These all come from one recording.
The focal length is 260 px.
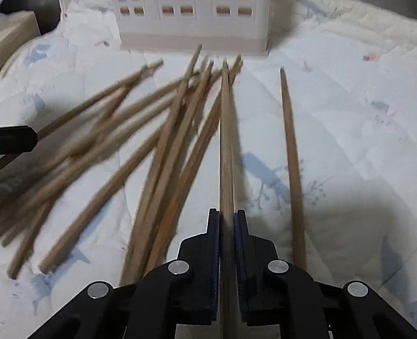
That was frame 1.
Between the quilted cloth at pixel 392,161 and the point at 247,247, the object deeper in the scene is the quilted cloth at pixel 392,161.
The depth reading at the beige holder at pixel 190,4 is 229 millimetres.
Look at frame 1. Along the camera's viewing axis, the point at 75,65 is 285 millimetres out.
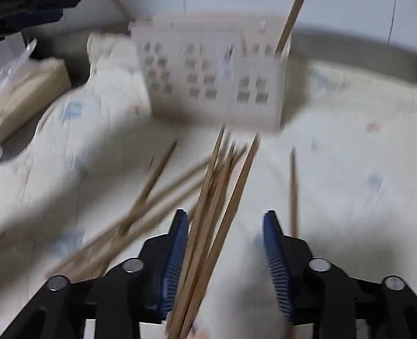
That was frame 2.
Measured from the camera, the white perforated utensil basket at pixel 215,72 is 281 millimetres away.
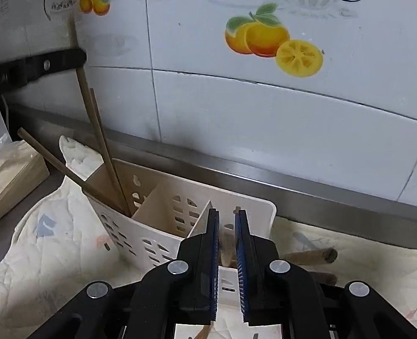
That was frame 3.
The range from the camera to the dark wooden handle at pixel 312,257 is 305 millimetres.
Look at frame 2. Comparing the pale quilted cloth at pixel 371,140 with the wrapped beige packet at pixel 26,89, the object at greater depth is the wrapped beige packet.
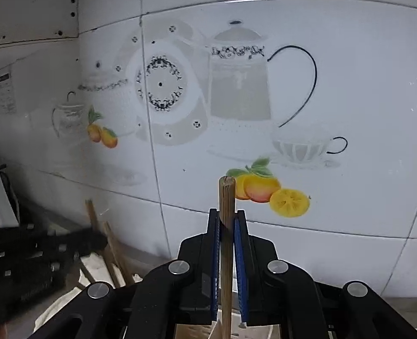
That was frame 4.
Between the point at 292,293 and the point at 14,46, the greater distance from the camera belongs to the point at 14,46.
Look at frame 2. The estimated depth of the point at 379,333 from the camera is 51 millimetres.
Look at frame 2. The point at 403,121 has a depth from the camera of 301 millimetres.
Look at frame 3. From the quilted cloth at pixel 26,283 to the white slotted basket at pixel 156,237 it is 271 millimetres.
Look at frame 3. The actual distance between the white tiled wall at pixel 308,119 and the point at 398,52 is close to 119 millimetres.
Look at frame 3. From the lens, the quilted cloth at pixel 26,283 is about 296 millimetres away.
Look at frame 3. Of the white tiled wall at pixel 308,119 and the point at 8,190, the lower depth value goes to the white tiled wall at pixel 308,119.
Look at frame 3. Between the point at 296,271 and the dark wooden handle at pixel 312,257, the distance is 262 millimetres.
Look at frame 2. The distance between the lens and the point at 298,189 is 260 millimetres.
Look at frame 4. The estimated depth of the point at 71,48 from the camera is 327 millimetres.
